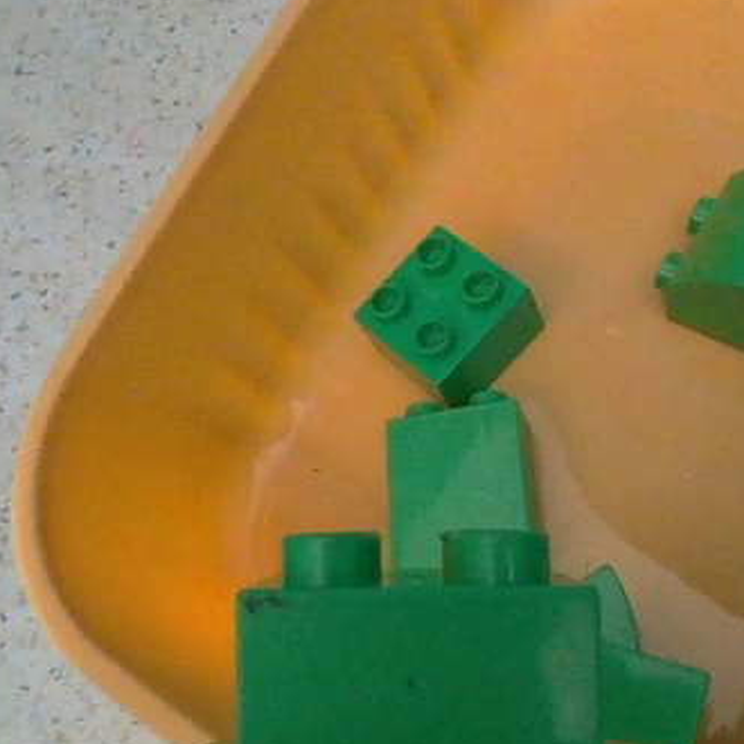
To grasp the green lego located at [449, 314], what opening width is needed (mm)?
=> Approximately 36 mm.
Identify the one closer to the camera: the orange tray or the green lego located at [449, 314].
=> The green lego.
